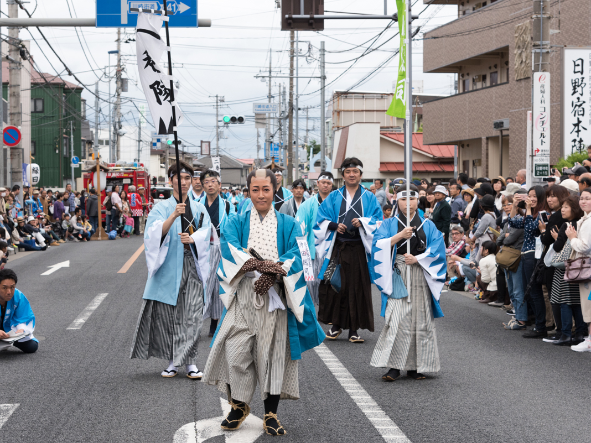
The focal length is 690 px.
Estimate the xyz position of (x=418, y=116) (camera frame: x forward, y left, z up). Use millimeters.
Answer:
(55539, -9932, 8480)

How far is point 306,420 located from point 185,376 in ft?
5.69

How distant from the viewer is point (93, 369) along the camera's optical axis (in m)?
6.60

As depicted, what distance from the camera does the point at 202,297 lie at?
6.57m

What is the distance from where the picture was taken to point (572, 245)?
25.2 feet

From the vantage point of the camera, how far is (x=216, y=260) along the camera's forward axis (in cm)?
884

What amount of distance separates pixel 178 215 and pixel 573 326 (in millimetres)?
5420

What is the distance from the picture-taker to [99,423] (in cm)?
492

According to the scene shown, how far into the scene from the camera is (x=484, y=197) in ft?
37.5

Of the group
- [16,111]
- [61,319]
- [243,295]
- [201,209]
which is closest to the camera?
[243,295]

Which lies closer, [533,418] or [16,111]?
[533,418]

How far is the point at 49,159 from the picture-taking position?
5314 centimetres

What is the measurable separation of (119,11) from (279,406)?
11.7 metres

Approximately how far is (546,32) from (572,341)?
5.88 m

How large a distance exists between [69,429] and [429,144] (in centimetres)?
3062

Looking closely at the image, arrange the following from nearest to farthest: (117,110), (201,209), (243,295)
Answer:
(243,295) < (201,209) < (117,110)

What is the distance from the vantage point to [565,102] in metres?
17.3

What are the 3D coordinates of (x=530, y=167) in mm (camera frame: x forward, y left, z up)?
(11392, -3900, 898)

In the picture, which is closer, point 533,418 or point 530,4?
point 533,418

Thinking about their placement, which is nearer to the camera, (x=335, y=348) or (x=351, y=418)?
(x=351, y=418)

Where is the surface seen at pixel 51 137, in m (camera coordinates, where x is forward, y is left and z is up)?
(53.17, 18.77, 6.47)

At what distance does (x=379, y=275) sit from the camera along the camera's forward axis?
6554 millimetres

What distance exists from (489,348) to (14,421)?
502 centimetres
